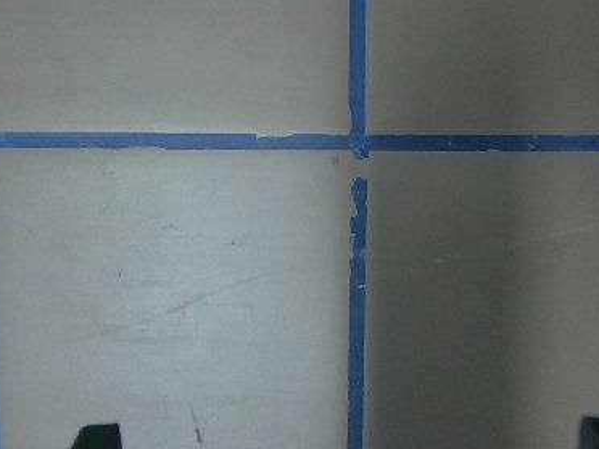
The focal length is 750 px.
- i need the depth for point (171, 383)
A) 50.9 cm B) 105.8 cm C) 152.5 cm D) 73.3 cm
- A
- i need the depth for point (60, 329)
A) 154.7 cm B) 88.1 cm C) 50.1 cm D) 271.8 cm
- C
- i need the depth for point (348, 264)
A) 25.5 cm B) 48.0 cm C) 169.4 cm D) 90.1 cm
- B
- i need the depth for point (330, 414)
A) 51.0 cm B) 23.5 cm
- A
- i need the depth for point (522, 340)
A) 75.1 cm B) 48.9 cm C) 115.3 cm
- B
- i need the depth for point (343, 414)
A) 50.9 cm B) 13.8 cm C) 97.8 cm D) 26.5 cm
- A
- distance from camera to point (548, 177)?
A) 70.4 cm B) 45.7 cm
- B
